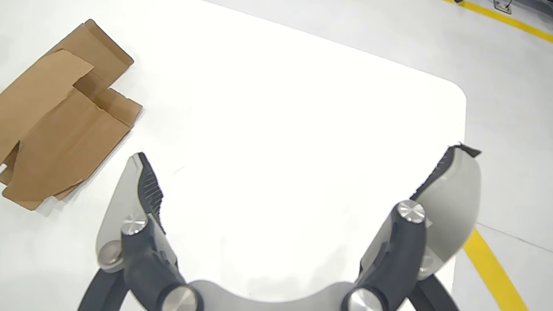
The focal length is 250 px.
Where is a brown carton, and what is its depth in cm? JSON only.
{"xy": [51, 127], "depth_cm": 26.9}
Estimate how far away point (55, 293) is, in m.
0.242
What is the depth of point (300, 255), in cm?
27.5
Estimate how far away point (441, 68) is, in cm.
127.3
